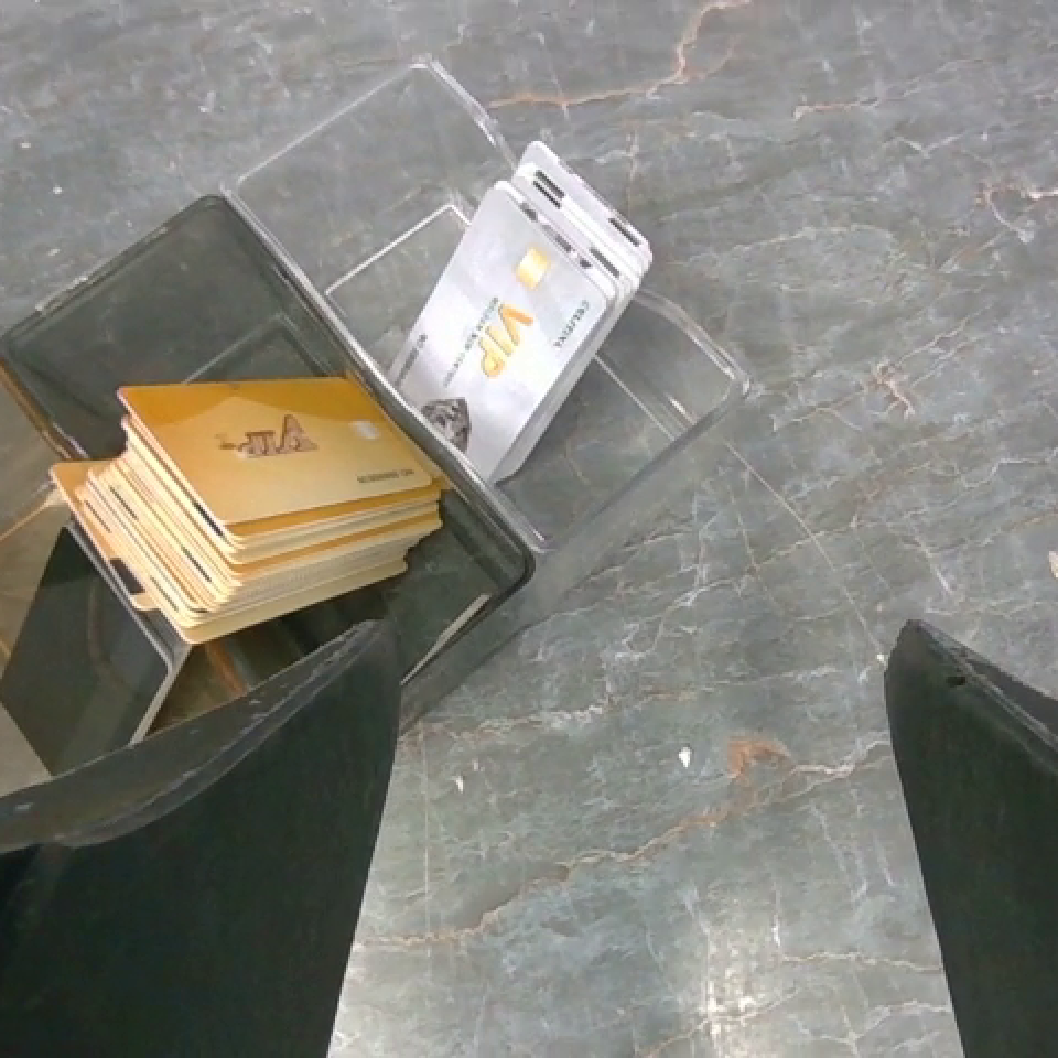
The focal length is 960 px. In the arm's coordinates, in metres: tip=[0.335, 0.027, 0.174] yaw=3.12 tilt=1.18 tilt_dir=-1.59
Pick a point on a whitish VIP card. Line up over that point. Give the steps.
Whitish VIP card: pixel (516, 307)
Spot straight below the gripper: (646, 735)
Gap right in the image ≈ -0.041 m
Gap up in the image ≈ 0.127 m
Image right, in the arm's axes = (cos(yaw), sin(yaw)) = (cos(3.12), sin(3.12)) = (-1.000, 0.022)
Image up, in the arm's axes = (-sin(yaw), cos(yaw)) = (-0.022, -1.000)
Move = gap right × image right + gap up × image up = -0.041 × (-1.000, 0.022) + 0.127 × (-0.022, -1.000) = (0.038, -0.128) m
Target = tip + move = (0.335, 0.027) + (0.038, -0.128) = (0.373, -0.101) m
Length of the move = √(0.038² + (-0.128)²) = 0.134 m
Lined up already (within 0.02 m)? 0.134 ≥ 0.02, so no
